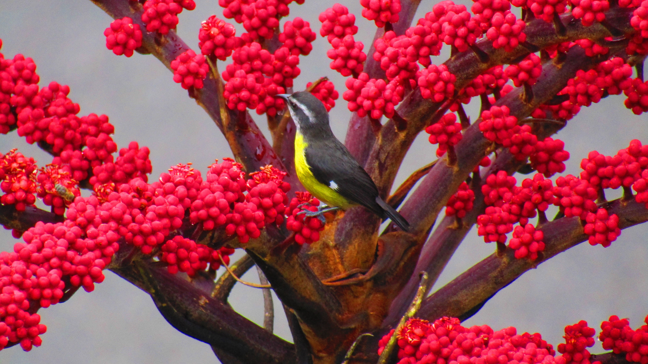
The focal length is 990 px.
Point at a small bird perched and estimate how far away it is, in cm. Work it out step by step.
Position in the image: (331, 163)
Endpoints: (282, 94), (403, 230)
Size in pixels = sqrt((403 - 282)^2 + (230 - 94)^2) = 182 px
Physical size ≈ 10.6 cm
Depth = focal length * physical size / size in pixels = 990 * 10.6 / 182 = 57.7 cm
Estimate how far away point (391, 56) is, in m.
0.514
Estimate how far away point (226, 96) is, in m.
0.540
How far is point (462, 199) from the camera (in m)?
0.591
